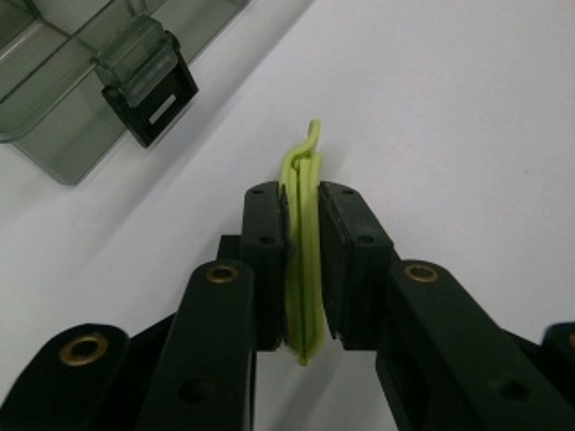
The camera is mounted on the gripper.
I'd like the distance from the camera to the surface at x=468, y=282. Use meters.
Around 0.114 m.
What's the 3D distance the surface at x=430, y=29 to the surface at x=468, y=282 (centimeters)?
It comes to 9.7 cm.
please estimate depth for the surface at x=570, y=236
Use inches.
The depth is 4.7 in.
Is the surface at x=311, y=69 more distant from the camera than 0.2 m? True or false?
False
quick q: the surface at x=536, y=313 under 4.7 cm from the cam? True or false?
False
